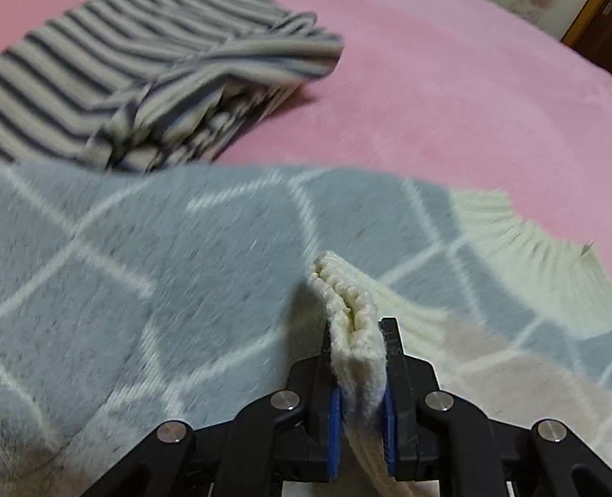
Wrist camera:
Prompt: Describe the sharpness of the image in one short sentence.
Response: The image is somewhat soft and grainy, with the background looking blurrier than the gripper.

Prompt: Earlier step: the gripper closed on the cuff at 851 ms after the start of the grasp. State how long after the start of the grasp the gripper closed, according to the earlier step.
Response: 851 ms

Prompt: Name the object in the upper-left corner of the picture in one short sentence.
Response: It is a bunched-up striped piece of fabric or clothing.

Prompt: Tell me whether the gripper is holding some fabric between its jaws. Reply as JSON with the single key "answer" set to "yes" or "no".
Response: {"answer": "yes"}

Prompt: The surface at (118, 353) — depth? Report lengths in mm. Return JSON.
Response: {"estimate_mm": 117}

Prompt: What is the true 3D distance from the pink bed at (475, 90) to the fuzzy sweater at (118, 275)? Report lengths in mm. Return JSON.
Response: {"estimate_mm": 396}

